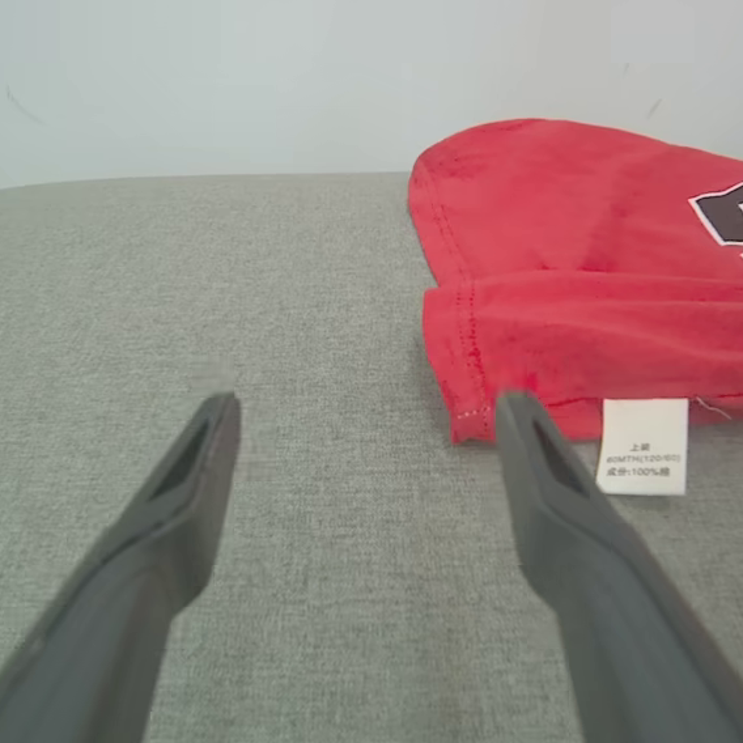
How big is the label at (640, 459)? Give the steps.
Actual size ≈ 3.1 cm
Endpoints: (640, 494), (642, 400)
Apparent size = √((642 - 640)² + (494 - 400)²) = 94 px
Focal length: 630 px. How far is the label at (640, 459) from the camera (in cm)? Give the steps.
Depth = focal length · actual size / apparent size = 630 · 3.1 / 94 = 20.8 cm
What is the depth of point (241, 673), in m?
0.165
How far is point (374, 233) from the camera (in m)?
0.336
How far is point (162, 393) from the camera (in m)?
0.240
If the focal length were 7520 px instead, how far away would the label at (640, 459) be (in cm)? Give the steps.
Depth = focal length · actual size / apparent size = 7520 · 3.1 / 94 = 248.0 cm
